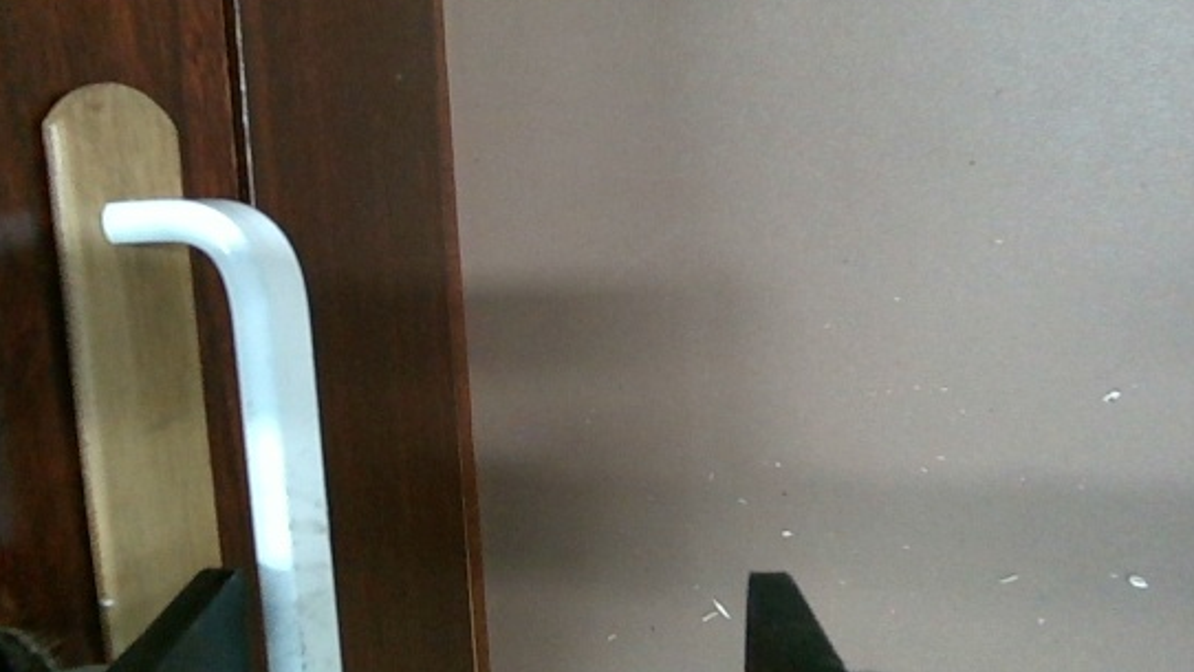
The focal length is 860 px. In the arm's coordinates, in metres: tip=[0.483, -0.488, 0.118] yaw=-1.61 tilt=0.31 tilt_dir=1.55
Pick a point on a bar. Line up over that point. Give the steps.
Bar: pixel (289, 505)
Spot straight below the gripper: (636, 444)
Error right in the image ≈ -0.023 m
Error up in the image ≈ 0.030 m, after correcting for the viewing angle (in raw pixels, the point is below the landing spot)
Image right, in the arm's axes = (cos(yaw), sin(yaw)) = (cos(-1.61), sin(-1.61)) = (-0.039, -0.999)
Image up, in the arm's axes = (-sin(yaw), cos(yaw)) = (0.999, -0.039)
Move = error right × image right + error up × image up = -0.023 × (-0.039, -0.999) + 0.030 × (0.999, -0.039) = (0.031, 0.022) m
Target = tip + move = (0.483, -0.488) + (0.031, 0.022) = (0.514, -0.466) m
Length of the move = √(0.031² + 0.022²) = 0.038 m
Lined up to begin with (within 0.02 m)? 0.038 ≥ 0.02, so no
